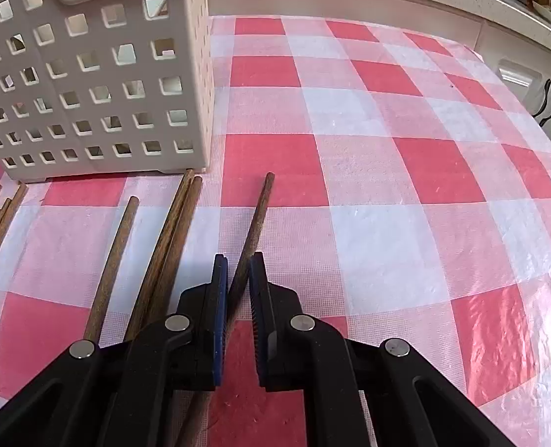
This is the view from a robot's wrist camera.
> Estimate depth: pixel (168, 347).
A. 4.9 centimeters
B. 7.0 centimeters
B.
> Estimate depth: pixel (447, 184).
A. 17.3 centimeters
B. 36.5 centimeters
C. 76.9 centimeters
A.
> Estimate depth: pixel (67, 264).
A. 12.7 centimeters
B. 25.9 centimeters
A.
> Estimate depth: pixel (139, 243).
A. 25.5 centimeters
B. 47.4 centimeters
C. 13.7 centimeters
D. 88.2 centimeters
C.
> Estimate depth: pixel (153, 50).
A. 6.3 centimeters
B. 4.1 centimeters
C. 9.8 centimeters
C.
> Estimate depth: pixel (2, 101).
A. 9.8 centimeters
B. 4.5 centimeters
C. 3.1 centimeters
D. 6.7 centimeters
A.
